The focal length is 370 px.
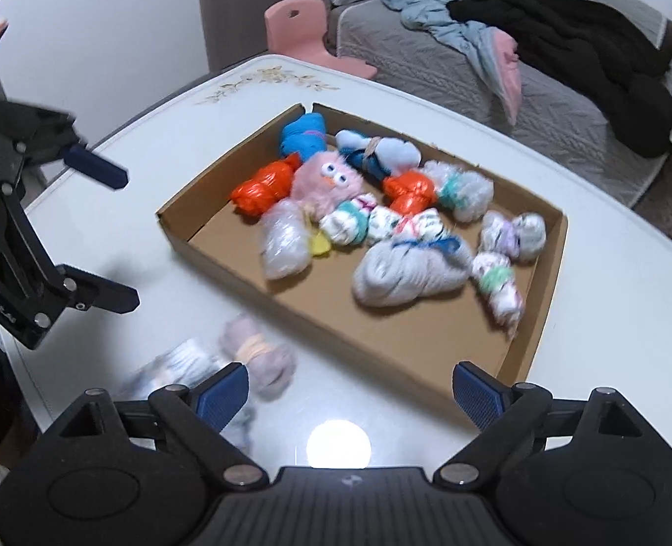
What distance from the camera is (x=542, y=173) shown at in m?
0.41

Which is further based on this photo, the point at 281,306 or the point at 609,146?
the point at 609,146

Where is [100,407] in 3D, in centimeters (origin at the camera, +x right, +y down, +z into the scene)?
(-5.9, 3.2, 7.2)

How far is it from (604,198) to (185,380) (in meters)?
0.53

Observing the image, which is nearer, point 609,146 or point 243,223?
point 243,223

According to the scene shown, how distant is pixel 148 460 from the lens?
0.05 metres

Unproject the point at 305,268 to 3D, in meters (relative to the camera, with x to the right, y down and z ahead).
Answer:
(-0.026, -0.004, 0.312)

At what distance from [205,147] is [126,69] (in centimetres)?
112.8

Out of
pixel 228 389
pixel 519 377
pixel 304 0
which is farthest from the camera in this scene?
pixel 304 0

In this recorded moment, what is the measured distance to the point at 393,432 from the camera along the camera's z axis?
9.40 inches

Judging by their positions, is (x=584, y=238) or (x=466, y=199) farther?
(x=584, y=238)

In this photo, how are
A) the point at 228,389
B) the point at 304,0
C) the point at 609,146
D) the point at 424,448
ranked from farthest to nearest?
the point at 304,0 → the point at 609,146 → the point at 424,448 → the point at 228,389

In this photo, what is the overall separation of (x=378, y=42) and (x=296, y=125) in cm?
92.5

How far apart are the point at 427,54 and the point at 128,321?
110.7 centimetres

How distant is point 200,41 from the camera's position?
1251mm

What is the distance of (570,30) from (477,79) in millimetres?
368

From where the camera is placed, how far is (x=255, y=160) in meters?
0.37

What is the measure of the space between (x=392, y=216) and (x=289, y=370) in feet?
0.52

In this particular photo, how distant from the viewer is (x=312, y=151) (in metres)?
0.34

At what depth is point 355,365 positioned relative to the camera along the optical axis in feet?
0.86

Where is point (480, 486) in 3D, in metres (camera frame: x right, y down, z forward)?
(0.024, 0.035, 0.050)

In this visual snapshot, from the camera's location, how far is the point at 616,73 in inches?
28.93

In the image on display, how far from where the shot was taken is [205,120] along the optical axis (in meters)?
0.47
